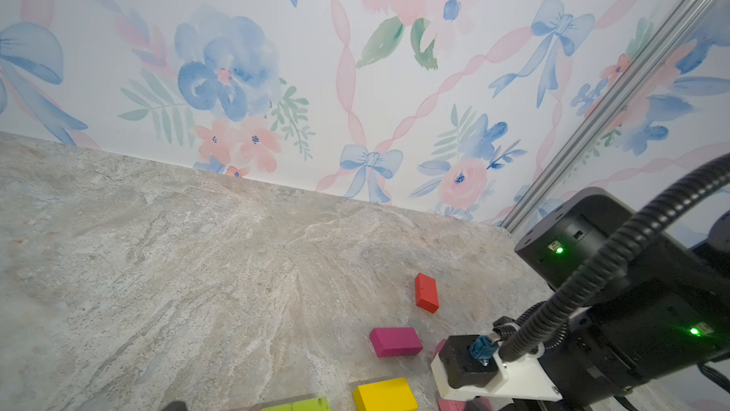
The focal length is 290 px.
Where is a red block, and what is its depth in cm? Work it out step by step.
Position in the image: (424, 284)
Edges: (424, 274), (428, 311)
Apparent span = √((428 − 424)² + (311 − 274)²) = 37 px
True span ≈ 5.5 cm
Distance from the camera = focal length × true span / apparent span = 290 × 5.5 / 37 = 43.1 cm
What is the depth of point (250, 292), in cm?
32.4
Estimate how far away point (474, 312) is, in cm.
44.6
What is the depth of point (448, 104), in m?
0.552
